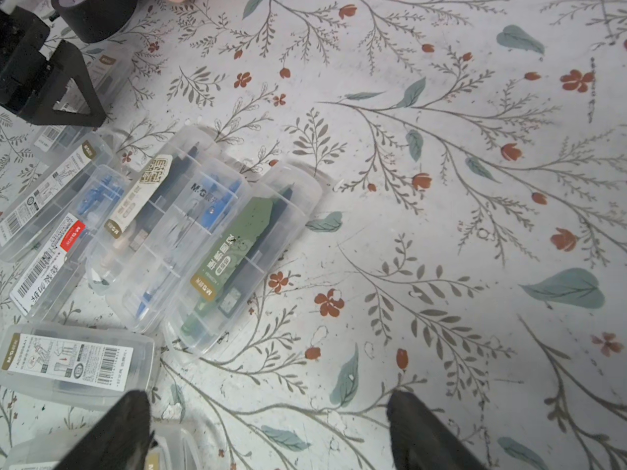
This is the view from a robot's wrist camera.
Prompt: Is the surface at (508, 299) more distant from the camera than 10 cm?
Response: yes

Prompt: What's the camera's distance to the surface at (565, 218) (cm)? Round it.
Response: 21 cm

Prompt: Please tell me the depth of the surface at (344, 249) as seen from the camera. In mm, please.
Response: 223 mm

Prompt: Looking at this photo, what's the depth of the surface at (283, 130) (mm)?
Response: 263 mm

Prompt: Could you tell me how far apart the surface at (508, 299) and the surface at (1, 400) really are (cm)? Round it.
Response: 36 cm

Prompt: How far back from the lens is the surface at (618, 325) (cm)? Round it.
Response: 19 cm

